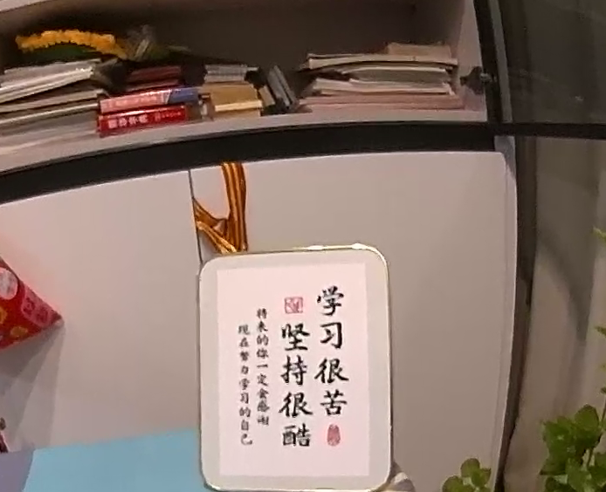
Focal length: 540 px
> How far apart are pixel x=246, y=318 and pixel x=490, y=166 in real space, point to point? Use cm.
55.1 centimetres
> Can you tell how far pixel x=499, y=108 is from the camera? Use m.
0.868 metres
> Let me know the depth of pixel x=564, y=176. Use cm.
85.2 centimetres
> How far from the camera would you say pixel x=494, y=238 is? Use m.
0.897 metres
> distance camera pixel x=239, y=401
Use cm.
51.1 centimetres
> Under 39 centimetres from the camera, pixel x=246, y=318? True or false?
False
